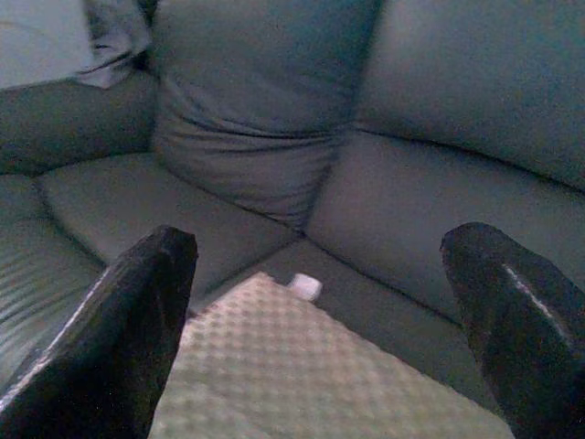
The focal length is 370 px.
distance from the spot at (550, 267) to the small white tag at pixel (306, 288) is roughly 53.9 cm
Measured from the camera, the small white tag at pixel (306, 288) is 60.1 cm away.
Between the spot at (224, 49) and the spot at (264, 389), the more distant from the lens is the spot at (224, 49).
